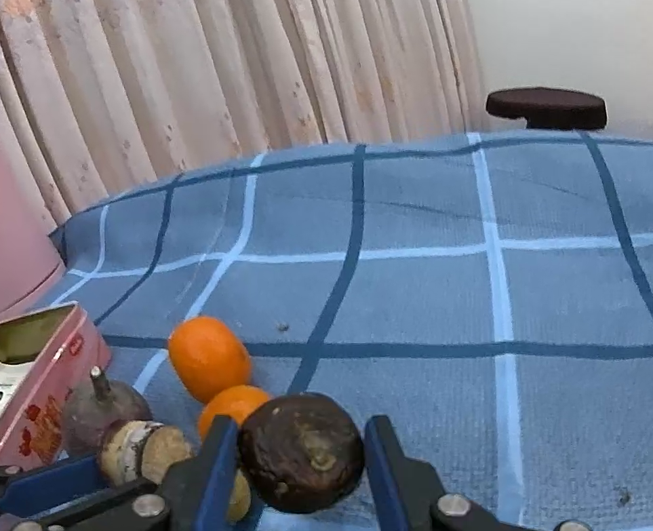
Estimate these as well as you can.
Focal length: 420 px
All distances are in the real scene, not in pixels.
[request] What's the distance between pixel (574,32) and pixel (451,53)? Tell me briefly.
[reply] Best guess: 741 millimeters.
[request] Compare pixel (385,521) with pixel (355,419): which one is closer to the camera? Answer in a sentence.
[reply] The closer one is pixel (385,521).
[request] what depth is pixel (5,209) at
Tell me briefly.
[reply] 379 millimeters.
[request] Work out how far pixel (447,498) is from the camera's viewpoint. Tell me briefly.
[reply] Close to 75 millimeters.
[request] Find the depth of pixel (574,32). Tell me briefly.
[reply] 1709 millimeters or so.
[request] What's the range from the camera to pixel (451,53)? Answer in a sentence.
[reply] It's 1966 millimeters away.
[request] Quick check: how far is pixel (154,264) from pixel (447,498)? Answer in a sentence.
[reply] I get 380 millimeters.
